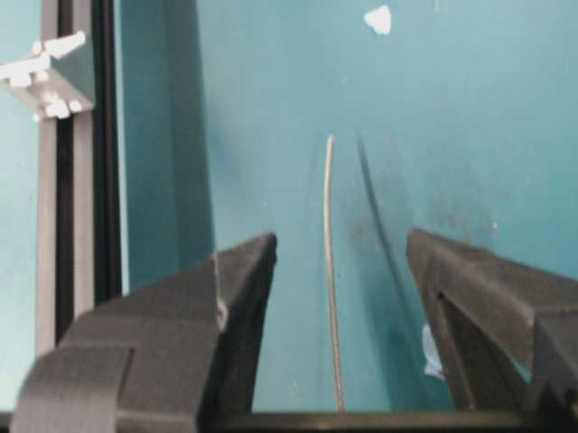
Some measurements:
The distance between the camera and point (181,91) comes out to 0.23 meters.
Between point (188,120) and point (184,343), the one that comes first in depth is point (184,343).
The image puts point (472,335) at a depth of 0.13 meters.
